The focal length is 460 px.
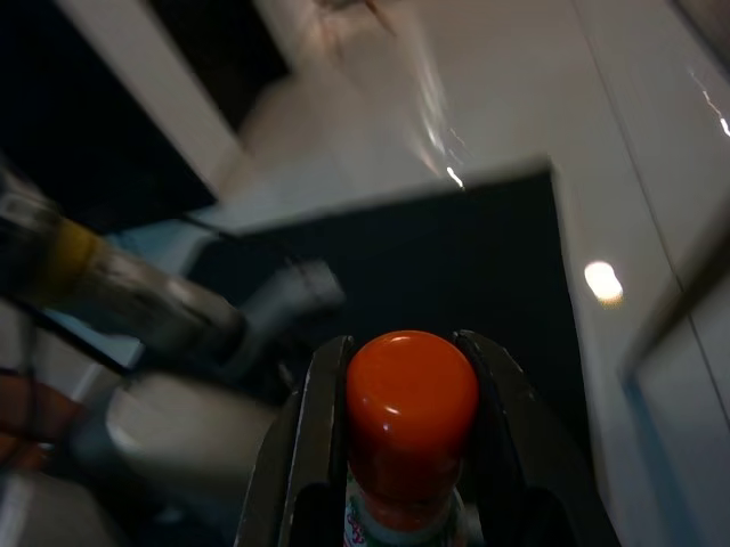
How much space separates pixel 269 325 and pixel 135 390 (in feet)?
0.365

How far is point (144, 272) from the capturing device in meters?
0.338

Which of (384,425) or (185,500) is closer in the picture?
(384,425)

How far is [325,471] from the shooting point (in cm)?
7.0

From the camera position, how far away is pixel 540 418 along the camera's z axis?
7.8 centimetres

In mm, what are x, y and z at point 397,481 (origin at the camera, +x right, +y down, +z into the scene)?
(6, 41, 89)

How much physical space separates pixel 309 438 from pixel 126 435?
0.951 feet

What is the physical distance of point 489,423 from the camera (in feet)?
0.262

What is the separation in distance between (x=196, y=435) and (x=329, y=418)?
0.284m

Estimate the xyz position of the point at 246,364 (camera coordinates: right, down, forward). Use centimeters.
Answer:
(-10.0, 8.1, 39.1)

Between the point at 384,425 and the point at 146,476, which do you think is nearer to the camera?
the point at 384,425

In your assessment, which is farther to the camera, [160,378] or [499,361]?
[160,378]

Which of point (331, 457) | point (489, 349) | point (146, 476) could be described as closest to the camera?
point (331, 457)

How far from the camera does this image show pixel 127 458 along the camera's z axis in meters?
0.307

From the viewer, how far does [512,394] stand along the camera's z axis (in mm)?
82

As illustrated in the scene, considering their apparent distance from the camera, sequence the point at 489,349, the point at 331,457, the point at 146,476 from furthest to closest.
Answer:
the point at 146,476
the point at 489,349
the point at 331,457

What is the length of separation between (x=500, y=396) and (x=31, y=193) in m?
0.324

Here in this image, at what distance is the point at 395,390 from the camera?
0.081 meters

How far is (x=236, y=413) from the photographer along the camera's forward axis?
339mm

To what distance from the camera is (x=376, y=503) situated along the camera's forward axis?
0.102 metres

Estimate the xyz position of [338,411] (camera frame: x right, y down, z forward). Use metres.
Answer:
(-0.005, 0.026, 0.082)
